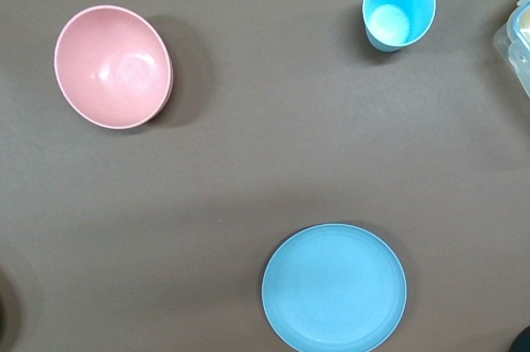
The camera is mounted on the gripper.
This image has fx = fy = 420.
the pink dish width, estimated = 14 cm.
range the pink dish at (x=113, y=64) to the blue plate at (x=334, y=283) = 40 cm.
